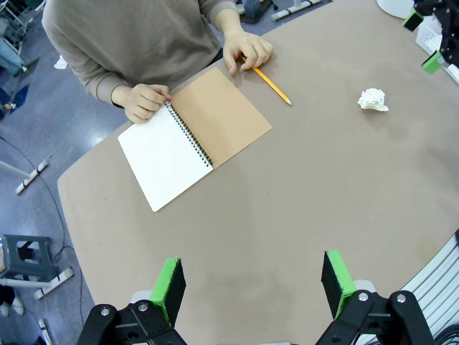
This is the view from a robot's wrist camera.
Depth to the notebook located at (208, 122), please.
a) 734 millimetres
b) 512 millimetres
b

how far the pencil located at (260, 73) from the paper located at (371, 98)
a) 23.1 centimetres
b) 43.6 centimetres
a

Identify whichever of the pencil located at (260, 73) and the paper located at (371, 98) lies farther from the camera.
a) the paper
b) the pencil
b

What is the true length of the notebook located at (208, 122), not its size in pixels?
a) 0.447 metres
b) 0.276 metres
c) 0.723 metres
b

